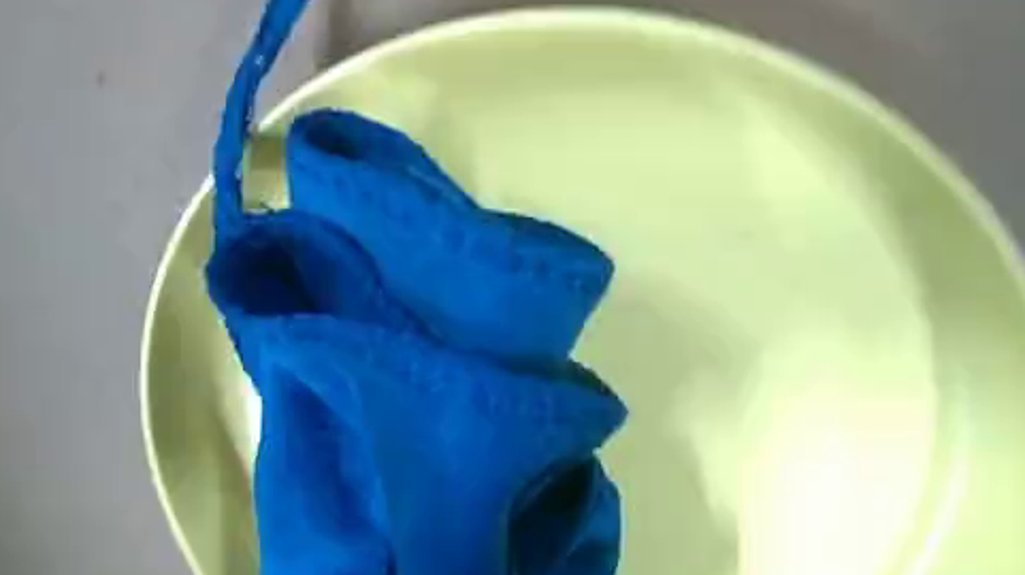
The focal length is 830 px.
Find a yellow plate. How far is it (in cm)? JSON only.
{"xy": [823, 337], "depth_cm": 16.6}
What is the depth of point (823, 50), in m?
0.150
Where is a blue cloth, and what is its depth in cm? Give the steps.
Position in the image: (401, 316)
Edges: (234, 337), (594, 305)
Apparent size = sqrt((594 - 234)^2 + (337 - 305)^2) = 361 px
Real size ≈ 6.0 cm
Distance = focal length * real size / apparent size = 830 * 6.0 / 361 = 13.8 cm
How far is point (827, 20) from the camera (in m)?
0.148
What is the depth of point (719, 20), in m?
0.151
